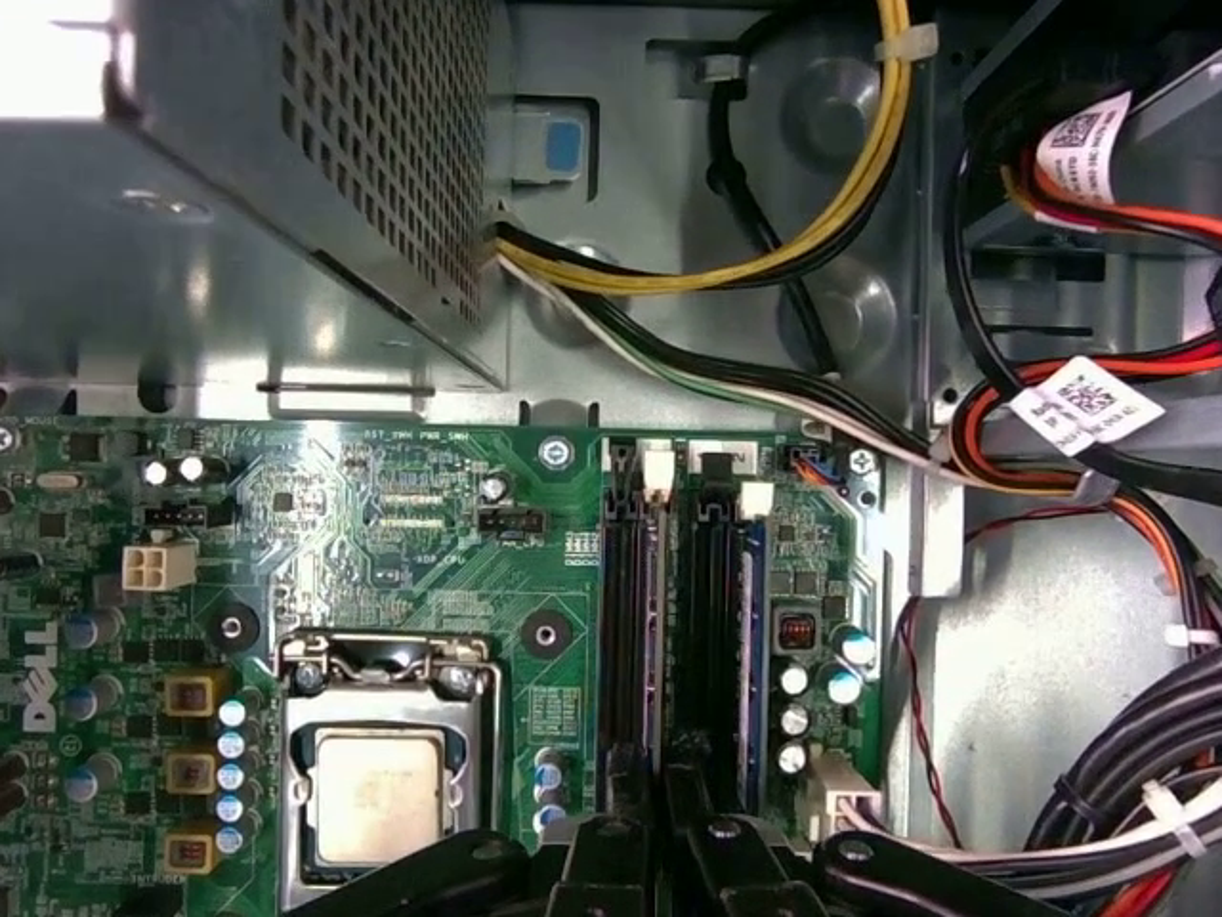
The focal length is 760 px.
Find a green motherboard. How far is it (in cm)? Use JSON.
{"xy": [159, 572], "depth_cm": 16.8}
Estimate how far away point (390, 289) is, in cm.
8.8
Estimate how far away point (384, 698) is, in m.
0.176
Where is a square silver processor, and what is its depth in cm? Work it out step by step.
Location: (375, 803)
Edge pixels: (312, 797), (442, 797)
Size in pixels = 442 - 312 = 130 px
Actual size ≈ 3.0 cm
Depth = focal length · actual size / size in pixels = 760 · 3.0 / 130 = 17.5 cm
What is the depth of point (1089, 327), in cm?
18.6
